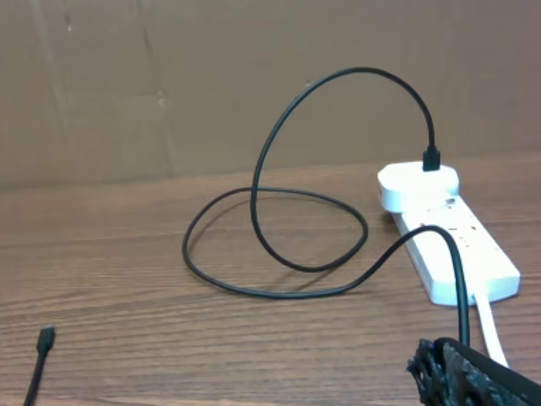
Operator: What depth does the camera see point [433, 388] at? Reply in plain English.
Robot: From where the picture was taken, point [433, 388] is about 9.9 cm away.
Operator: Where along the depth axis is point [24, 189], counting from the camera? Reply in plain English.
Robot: The scene depth at point [24, 189] is 65.6 cm.
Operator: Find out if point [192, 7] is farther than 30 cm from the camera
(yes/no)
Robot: yes
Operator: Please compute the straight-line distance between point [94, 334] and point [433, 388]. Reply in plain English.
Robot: A string stretched from point [94, 334] to point [433, 388] would measure 32.9 cm.
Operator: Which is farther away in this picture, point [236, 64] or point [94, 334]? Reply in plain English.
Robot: Of the two, point [236, 64] and point [94, 334], the farther is point [236, 64].
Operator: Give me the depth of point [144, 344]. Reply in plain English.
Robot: Relative to the camera, point [144, 344] sits at a depth of 35.4 cm.
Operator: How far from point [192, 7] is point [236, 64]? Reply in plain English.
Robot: From point [236, 64] to point [192, 7] it is 8.7 cm.
